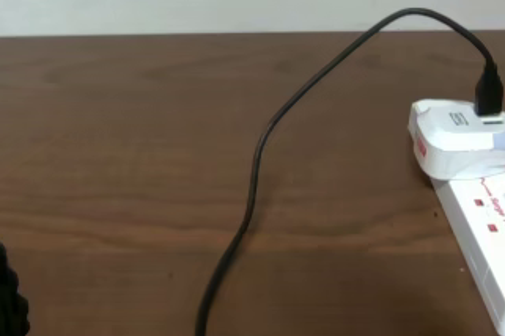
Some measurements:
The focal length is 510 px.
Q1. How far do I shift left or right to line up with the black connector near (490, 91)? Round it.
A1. 6 inches to the right

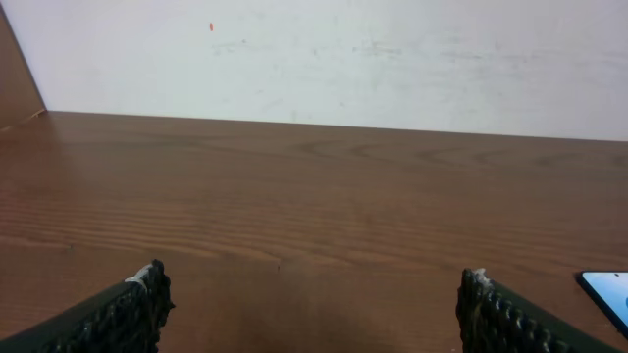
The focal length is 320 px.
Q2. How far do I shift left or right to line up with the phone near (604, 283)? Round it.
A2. 11 inches to the right

